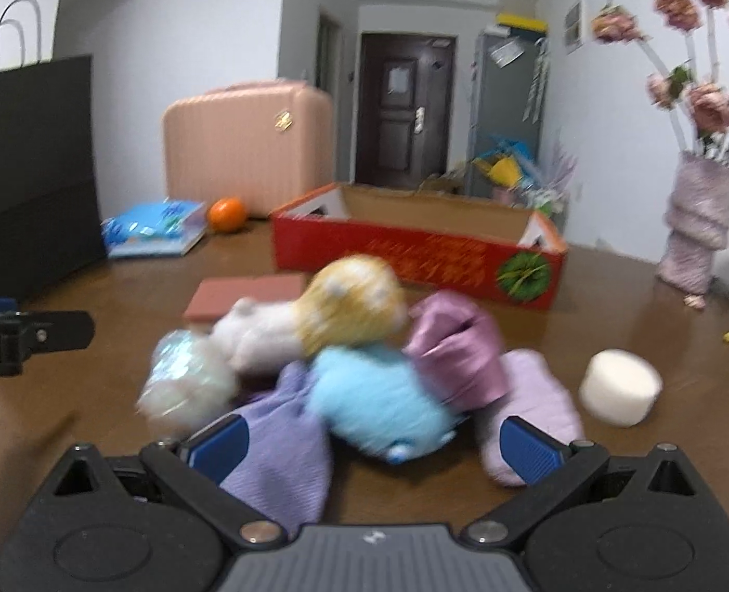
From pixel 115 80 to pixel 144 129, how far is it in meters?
0.69

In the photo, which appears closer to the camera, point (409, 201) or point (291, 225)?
point (291, 225)

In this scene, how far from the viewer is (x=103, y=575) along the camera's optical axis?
3.5 cm

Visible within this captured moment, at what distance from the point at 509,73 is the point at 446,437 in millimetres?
3161

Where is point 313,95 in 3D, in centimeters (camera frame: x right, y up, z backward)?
(-8.5, 33.4, -58.0)

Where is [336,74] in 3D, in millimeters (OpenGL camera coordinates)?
(-322, 2430, -3733)

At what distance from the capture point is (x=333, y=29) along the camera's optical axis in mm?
3468

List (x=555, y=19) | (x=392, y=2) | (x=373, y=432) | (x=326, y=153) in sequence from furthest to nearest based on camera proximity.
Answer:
1. (x=392, y=2)
2. (x=555, y=19)
3. (x=326, y=153)
4. (x=373, y=432)

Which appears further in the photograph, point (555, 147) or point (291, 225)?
point (555, 147)

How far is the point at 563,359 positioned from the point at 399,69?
15.950 ft

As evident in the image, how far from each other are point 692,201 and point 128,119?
12.856 ft

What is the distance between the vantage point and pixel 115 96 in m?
2.75

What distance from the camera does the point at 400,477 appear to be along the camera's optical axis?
0.20 metres

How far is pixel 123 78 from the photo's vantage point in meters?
2.66

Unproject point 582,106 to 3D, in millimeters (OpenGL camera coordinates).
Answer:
(1164, 1064, -1683)

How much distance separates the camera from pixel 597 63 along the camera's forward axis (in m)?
1.40

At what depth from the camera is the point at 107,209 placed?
3300 millimetres

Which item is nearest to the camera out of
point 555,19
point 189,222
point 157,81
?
point 189,222

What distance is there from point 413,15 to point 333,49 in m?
1.22

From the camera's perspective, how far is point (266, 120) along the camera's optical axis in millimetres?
580

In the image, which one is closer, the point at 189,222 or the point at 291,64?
the point at 189,222

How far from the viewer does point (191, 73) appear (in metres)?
2.57

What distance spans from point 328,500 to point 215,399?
0.293 feet
